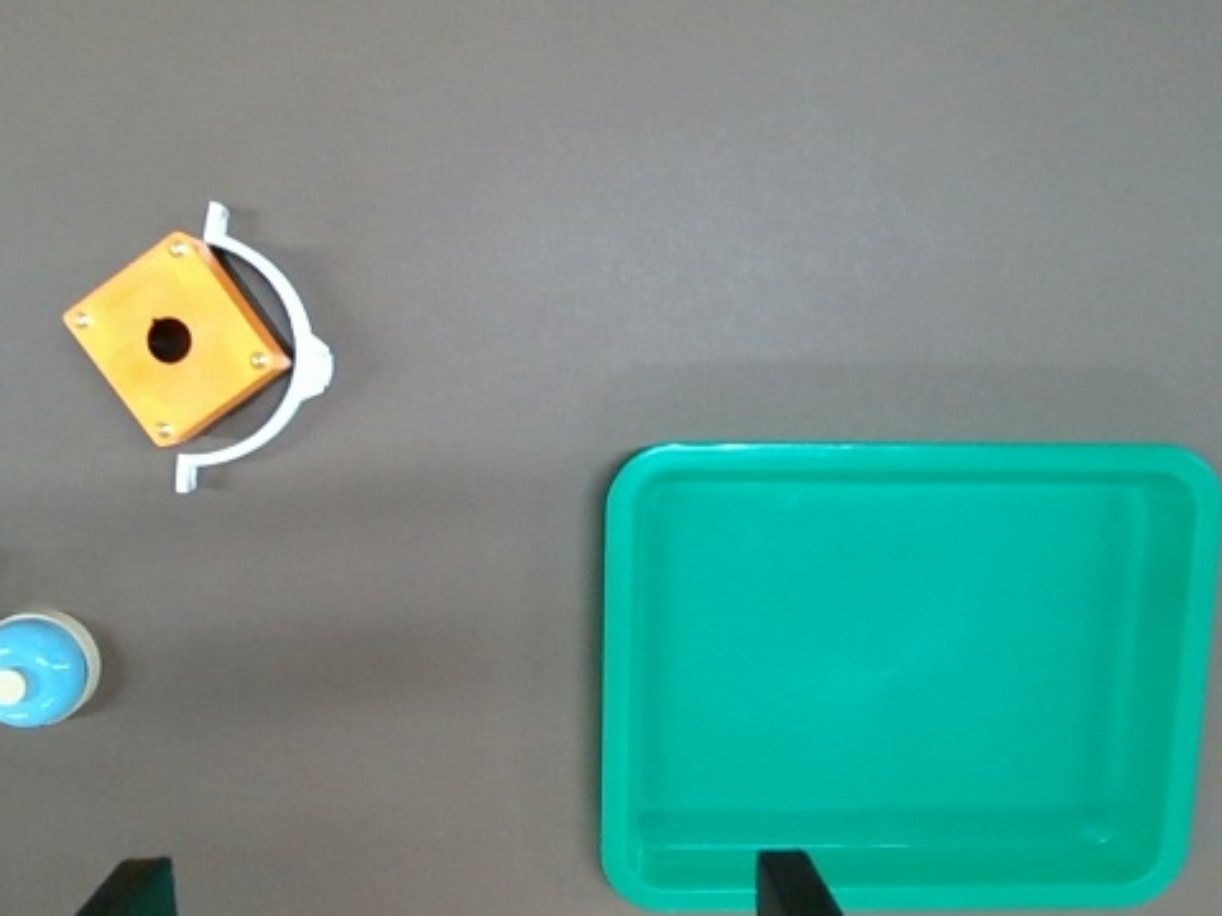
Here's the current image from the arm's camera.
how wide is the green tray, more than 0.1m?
yes
